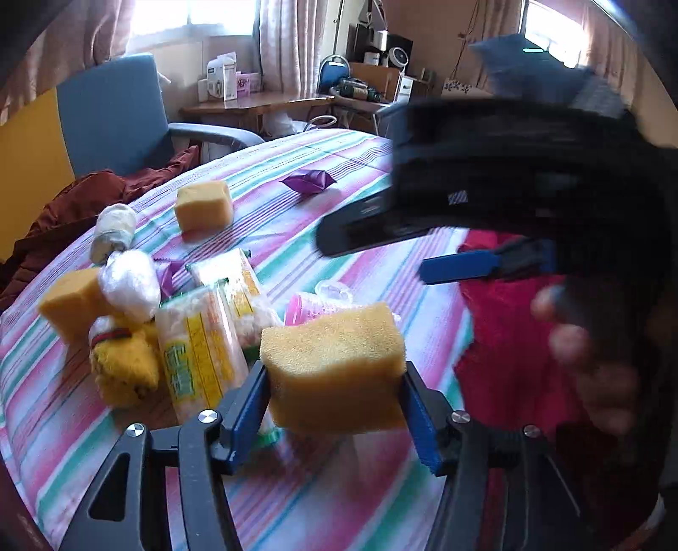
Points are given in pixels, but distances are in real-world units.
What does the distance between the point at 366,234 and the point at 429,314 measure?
0.468 feet

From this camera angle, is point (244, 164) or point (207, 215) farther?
point (244, 164)

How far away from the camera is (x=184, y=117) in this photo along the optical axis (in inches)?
32.50

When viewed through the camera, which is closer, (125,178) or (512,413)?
(512,413)

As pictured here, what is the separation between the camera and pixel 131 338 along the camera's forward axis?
0.409 ft

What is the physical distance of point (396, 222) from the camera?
0.08m

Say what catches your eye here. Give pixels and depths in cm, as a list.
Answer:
- packets [199, 352]: 13.4 cm

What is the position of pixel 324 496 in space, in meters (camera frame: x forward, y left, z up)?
(0.116, 0.005, -0.113)

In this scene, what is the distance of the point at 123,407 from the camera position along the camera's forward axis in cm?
12.7

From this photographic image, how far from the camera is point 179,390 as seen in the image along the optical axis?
0.12 m

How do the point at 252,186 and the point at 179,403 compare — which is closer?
the point at 179,403

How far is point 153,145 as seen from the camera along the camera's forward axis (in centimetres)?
60.8

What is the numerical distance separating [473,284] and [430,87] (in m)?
2.68

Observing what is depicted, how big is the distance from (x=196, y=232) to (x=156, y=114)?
76.2cm

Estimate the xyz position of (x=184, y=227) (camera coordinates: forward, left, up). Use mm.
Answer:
(251, 166, 77)

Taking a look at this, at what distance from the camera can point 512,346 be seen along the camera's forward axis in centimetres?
17.5

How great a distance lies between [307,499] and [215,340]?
106 mm

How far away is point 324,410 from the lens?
10.4 cm
